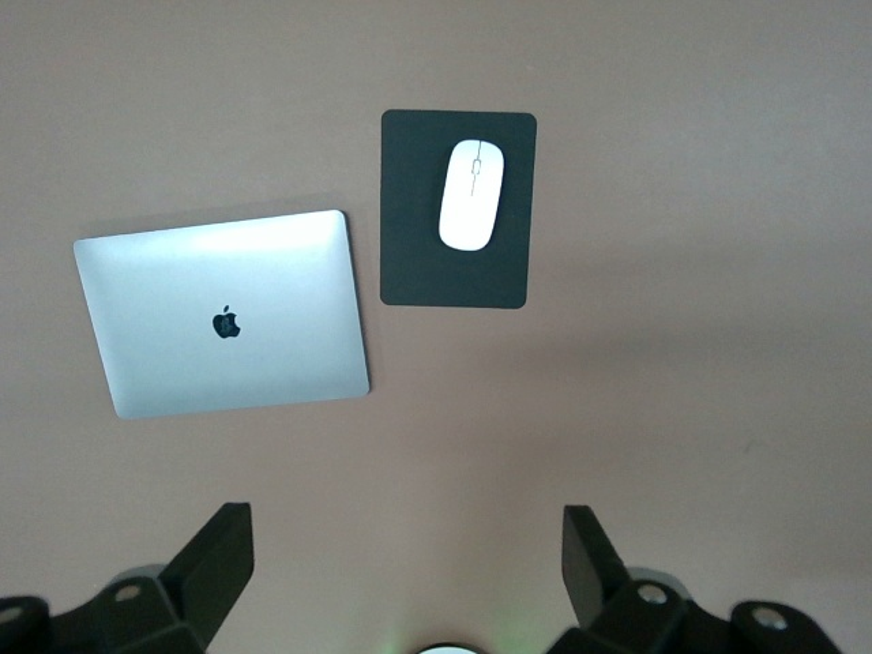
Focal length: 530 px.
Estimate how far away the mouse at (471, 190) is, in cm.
54.9
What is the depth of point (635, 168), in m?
0.567
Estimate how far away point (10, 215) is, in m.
0.579
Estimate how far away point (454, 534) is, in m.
0.664
